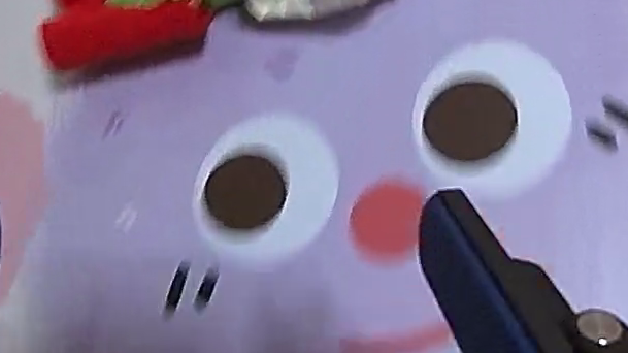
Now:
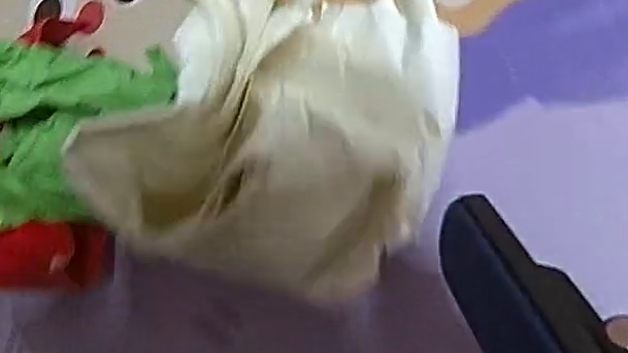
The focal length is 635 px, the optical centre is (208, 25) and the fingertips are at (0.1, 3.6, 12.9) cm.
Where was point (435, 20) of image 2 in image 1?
out of view
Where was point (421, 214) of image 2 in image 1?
out of view
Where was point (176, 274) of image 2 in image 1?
[253, 39]
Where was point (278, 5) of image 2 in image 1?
out of view
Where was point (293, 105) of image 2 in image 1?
out of view
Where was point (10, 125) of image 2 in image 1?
out of view
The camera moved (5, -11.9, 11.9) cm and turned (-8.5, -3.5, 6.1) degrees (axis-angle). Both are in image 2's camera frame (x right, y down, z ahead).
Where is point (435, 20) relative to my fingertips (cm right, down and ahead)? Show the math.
Same point in image 1: out of view, so can't triangulate
Depth by eye ~ 14.2 cm
Right of the camera ~ 5.3 cm
Down from the camera ~ -0.1 cm
From the fingertips = (right, down, depth) - fingertips = (5.3, -0.1, 14.2) - (0.1, 3.6, 12.9) = (5.2, -3.7, 1.3) cm
Between the fingers? no
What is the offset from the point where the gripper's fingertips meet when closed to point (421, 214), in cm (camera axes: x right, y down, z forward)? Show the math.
Same point in image 1: out of view, so can't triangulate
Depth by eye ~ 13.6 cm
Right of the camera ~ 4.9 cm
Down from the camera ~ 4.3 cm
From the fingertips = (right, down, depth) - fingertips = (4.9, 4.3, 13.6) - (0.1, 3.6, 12.9) = (4.8, 0.7, 0.7) cm
Between the fingers? maybe
